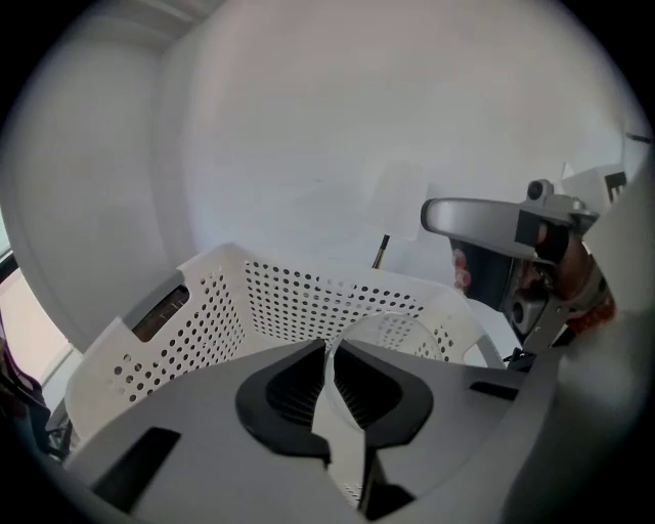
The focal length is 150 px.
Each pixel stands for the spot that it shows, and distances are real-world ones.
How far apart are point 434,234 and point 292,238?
0.538 metres

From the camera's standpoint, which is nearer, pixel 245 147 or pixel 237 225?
pixel 245 147

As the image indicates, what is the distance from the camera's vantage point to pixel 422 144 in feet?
1.168

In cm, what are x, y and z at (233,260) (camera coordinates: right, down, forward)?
(-14.1, -0.2, 21.1)

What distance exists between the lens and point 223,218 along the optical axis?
25.32 inches

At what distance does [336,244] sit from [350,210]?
0.455 ft

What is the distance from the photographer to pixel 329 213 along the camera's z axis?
531mm

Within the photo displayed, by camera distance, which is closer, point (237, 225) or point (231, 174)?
point (231, 174)

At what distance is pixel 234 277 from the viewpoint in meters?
0.223

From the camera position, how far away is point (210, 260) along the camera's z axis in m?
0.174

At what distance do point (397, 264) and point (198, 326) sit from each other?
60.0 centimetres

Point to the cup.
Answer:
(401, 336)

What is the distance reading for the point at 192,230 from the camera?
2.406 feet

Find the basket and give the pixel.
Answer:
(308, 297)

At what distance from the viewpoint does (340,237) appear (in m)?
0.566

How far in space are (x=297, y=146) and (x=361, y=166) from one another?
22.4 centimetres

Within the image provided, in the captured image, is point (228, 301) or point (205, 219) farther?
point (205, 219)

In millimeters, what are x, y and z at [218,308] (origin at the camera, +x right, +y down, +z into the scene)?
(-162, 69, 195)

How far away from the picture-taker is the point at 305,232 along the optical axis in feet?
1.929
